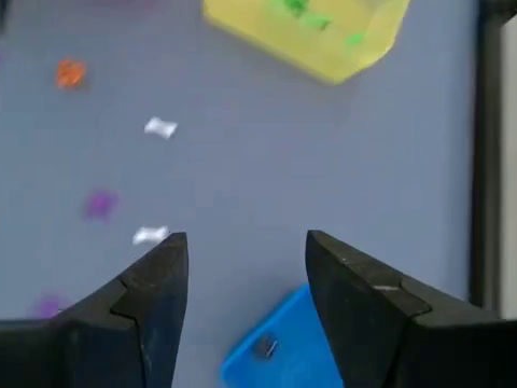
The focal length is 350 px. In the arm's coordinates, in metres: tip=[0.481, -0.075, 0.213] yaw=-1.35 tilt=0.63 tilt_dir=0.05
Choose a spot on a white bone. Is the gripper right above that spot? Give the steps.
White bone: pixel (159, 127)
Spot straight below the gripper: (194, 276)
Gap right in the picture ≈ -0.036 m
Gap up in the picture ≈ 0.137 m
Picture right, in the arm's axes = (cos(yaw), sin(yaw)) = (cos(-1.35), sin(-1.35)) = (0.219, -0.976)
Picture up, in the arm's axes = (-sin(yaw), cos(yaw)) = (0.976, 0.219)
Move = gap right × picture right + gap up × picture up = -0.036 × (0.219, -0.976) + 0.137 × (0.976, 0.219) = (0.126, 0.065) m
Target = tip + move = (0.481, -0.075) + (0.126, 0.065) = (0.607, -0.010) m
Length of the move = √(0.126² + 0.065²) = 0.142 m
Lined up (within 0.02 m)? 0.142 ≥ 0.02, so no
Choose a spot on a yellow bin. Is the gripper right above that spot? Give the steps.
Yellow bin: pixel (332, 36)
Spot straight below the gripper: (194, 276)
Gap right in the picture ≈ 0.116 m
Gap up in the picture ≈ 0.210 m
Picture right, in the arm's axes = (cos(yaw), sin(yaw)) = (cos(-1.35), sin(-1.35)) = (0.219, -0.976)
Picture up, in the arm's axes = (-sin(yaw), cos(yaw)) = (0.976, 0.219)
Move = gap right × picture right + gap up × picture up = 0.116 × (0.219, -0.976) + 0.210 × (0.976, 0.219) = (0.230, -0.067) m
Target = tip + move = (0.481, -0.075) + (0.230, -0.067) = (0.711, -0.142) m
Length of the move = √(0.230² + (-0.067)²) = 0.240 m
Lined up (within 0.02 m)? 0.240 ≥ 0.02, so no
